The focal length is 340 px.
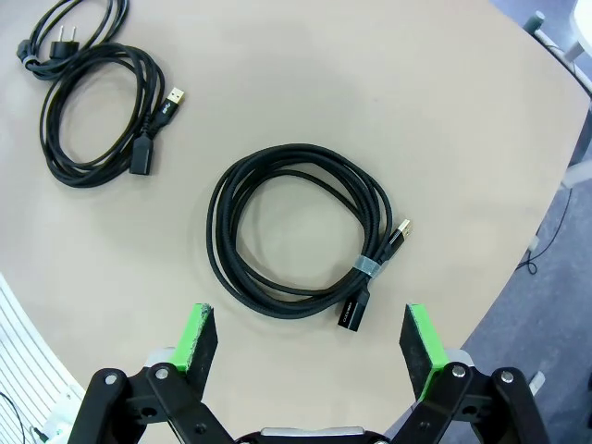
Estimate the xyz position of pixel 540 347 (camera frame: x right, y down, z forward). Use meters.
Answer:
(0.986, 0.480, 1.037)

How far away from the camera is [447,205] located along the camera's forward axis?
255 millimetres

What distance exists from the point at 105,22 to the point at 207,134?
0.706ft

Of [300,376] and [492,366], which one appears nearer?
[300,376]

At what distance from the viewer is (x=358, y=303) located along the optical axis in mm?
235

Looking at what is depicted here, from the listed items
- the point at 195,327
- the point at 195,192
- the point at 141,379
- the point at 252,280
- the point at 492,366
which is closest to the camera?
the point at 141,379

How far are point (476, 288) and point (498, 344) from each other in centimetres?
108.9

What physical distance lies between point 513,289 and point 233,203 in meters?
1.218

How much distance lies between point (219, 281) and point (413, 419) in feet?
0.693

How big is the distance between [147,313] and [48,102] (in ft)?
0.900

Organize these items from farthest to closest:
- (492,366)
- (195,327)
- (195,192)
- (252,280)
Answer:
(492,366) > (195,192) > (252,280) > (195,327)

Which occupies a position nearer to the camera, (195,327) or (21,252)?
(195,327)

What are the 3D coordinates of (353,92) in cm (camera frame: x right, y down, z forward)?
(4.9, -11.8, 26.8)

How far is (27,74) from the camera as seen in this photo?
30.2 cm

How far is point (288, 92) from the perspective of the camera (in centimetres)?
27.2

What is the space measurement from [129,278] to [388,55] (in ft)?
1.005

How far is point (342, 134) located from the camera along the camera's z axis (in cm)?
26.5

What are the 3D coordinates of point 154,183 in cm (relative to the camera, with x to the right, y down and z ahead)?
(-12.5, -4.0, 27.3)

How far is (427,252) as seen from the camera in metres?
0.253

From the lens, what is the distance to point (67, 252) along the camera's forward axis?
0.898 ft

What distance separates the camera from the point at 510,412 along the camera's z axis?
7.0 centimetres

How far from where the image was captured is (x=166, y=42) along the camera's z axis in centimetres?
28.6

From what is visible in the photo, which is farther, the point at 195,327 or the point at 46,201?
the point at 46,201
